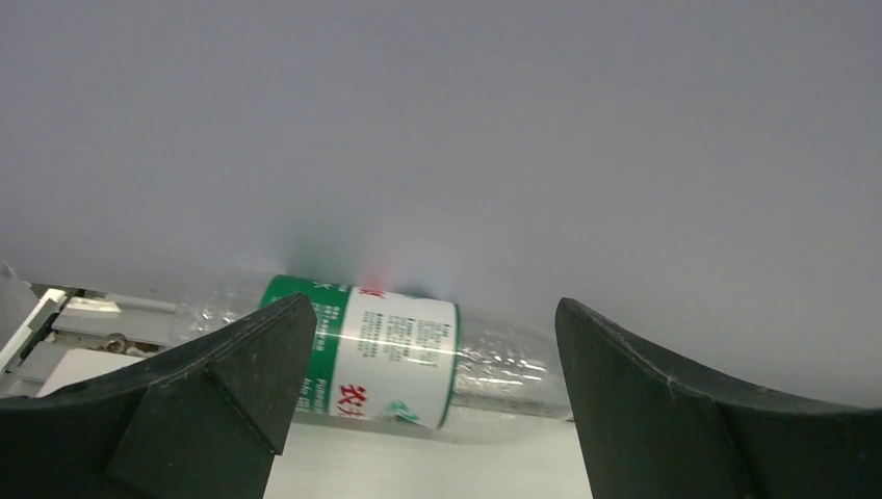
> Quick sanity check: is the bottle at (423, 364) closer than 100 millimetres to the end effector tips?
yes
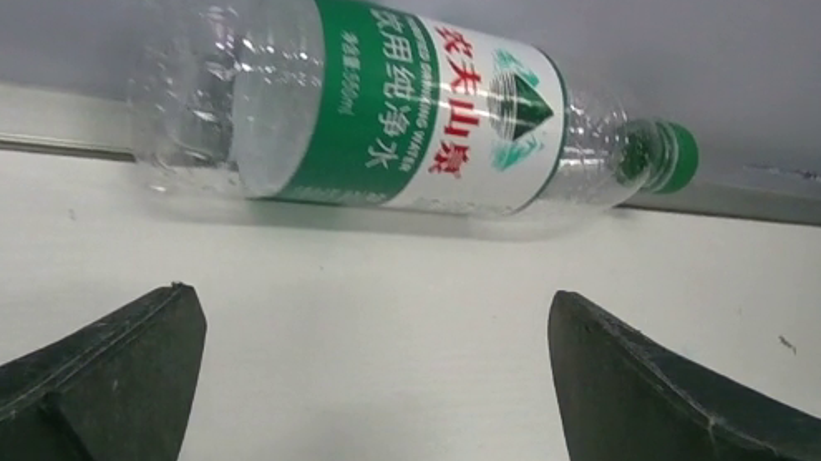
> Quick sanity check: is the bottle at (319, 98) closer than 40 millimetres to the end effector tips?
no
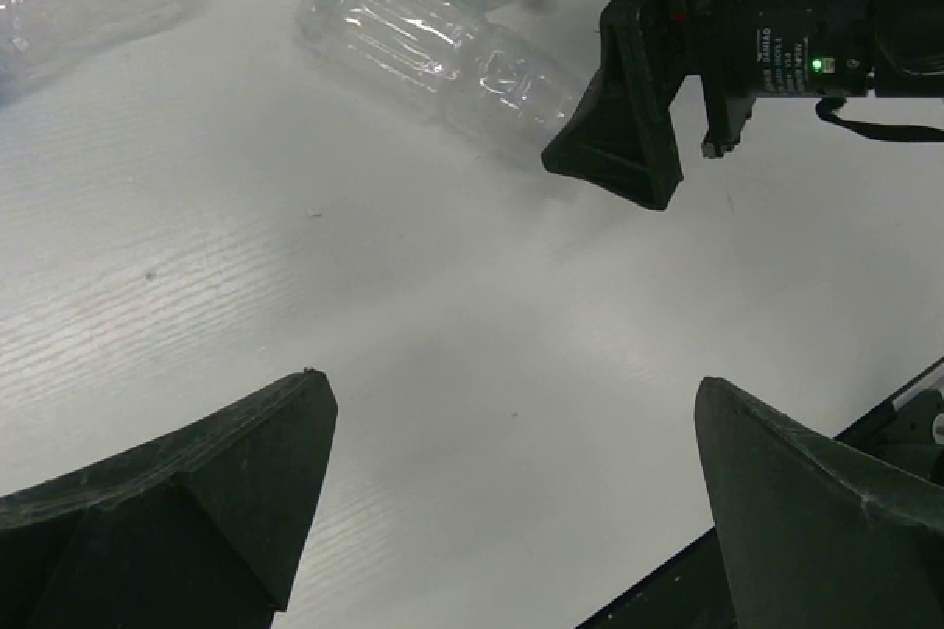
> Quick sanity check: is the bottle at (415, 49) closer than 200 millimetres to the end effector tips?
no
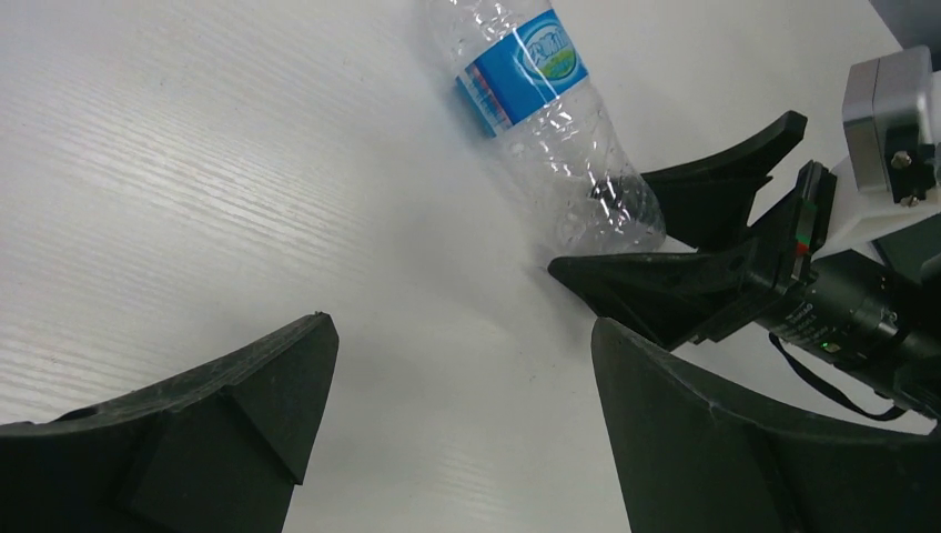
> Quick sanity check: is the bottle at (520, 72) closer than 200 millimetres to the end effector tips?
yes
